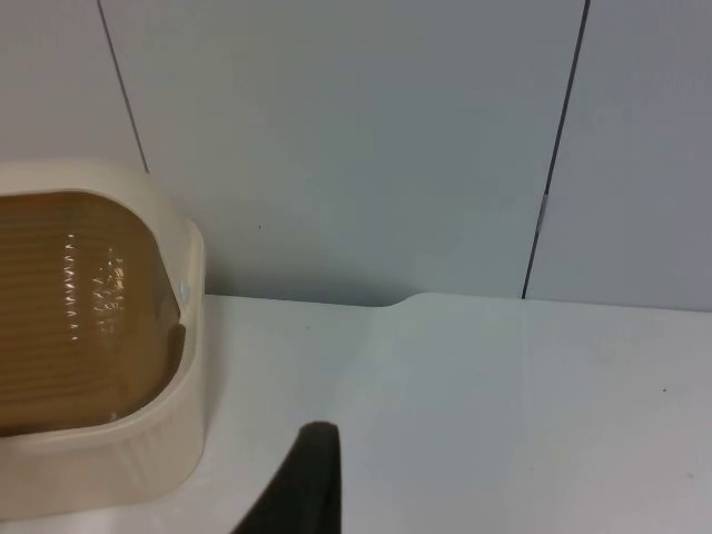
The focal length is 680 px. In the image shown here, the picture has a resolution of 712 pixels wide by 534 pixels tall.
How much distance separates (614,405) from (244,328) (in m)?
0.38

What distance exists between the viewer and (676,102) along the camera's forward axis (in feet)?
1.89

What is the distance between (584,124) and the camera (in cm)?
60.0

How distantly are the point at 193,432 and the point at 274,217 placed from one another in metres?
0.25

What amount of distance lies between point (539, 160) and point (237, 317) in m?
0.35

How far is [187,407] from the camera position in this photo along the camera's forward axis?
0.54 metres

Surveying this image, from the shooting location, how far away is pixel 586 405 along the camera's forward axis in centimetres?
65.3

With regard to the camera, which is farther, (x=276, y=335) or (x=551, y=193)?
(x=276, y=335)

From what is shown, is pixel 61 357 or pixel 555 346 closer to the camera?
pixel 61 357

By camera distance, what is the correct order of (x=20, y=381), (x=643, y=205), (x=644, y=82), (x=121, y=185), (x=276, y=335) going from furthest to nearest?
(x=276, y=335)
(x=643, y=205)
(x=644, y=82)
(x=121, y=185)
(x=20, y=381)

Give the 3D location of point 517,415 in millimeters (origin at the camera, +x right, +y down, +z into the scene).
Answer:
(154, 123, 645)

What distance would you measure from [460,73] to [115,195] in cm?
30.0

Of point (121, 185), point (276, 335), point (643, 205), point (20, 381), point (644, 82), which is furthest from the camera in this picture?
point (276, 335)

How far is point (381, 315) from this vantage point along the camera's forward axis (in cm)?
74.5

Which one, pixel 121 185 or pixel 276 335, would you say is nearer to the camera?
pixel 121 185

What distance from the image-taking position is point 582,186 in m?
0.65

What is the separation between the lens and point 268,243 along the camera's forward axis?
75.3cm

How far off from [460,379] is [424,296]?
0.12 meters

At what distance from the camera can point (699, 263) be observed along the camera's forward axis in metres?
0.69

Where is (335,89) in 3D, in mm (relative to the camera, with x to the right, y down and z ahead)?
(-17, -176, 608)

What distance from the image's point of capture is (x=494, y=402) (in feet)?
2.16

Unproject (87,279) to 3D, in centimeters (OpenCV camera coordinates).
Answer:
(-18.8, -0.5, 47.9)

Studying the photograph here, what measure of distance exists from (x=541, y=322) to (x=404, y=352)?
0.15m
